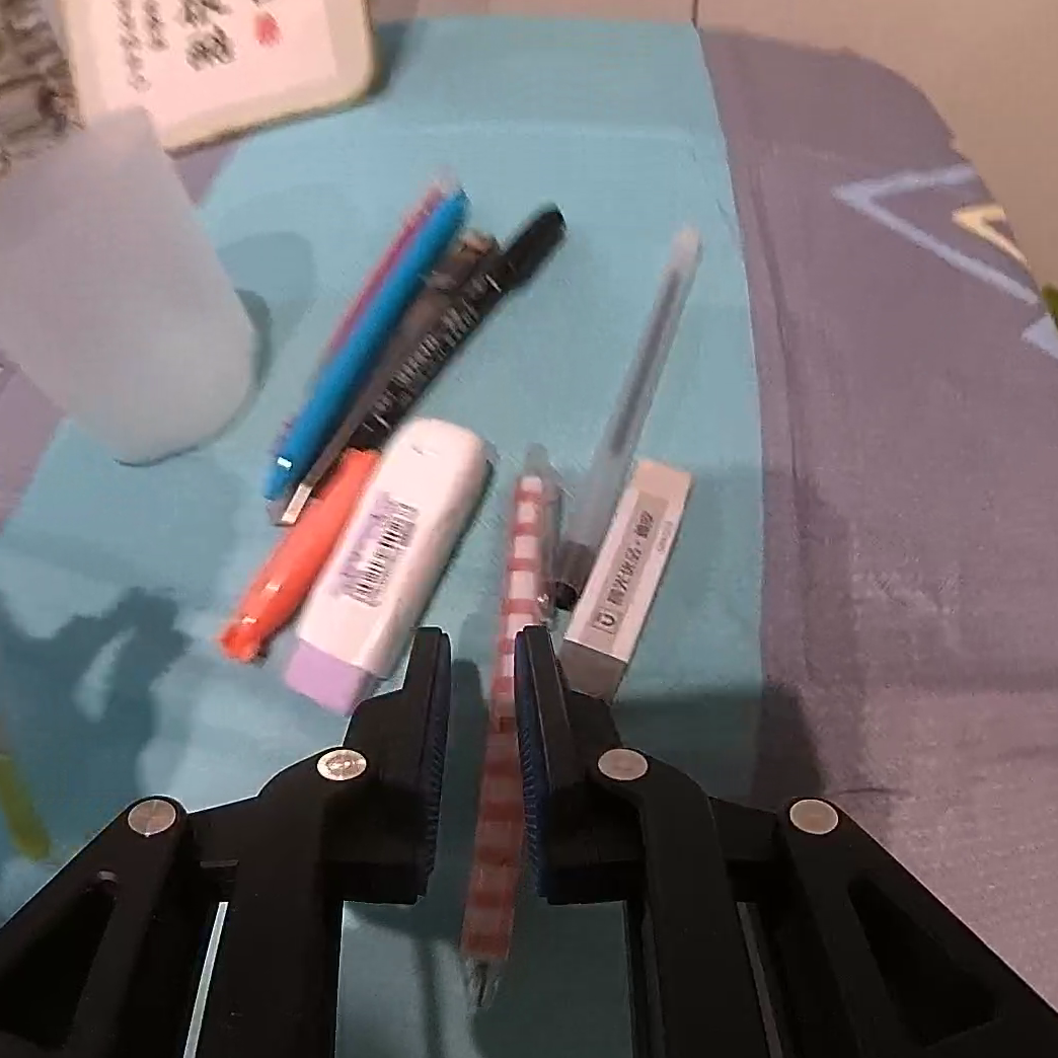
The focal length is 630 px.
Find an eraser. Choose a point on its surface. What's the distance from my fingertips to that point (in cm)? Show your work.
Where the fingertips would meet: at (491, 655), depth ≈ 12.9 cm
Eraser: at (628, 573), depth ≈ 14.4 cm
Ahead = object depth - fingertip depth = 14.4 - 12.9 = 1.5 cm
Right of the fingertips ≈ 3.3 cm
Down from the fingertips ≈ -1.5 cm
Straight-line distance = √(ahead² + right² + down²) = √(1.5² + 3.3² + (-1.5)²) = 3.9 cm
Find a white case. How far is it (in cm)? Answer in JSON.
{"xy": [395, 552], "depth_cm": 14.5}
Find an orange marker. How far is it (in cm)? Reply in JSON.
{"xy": [289, 573], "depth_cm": 15.4}
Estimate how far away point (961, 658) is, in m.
0.13
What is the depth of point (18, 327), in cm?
12.9
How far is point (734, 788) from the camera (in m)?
0.12
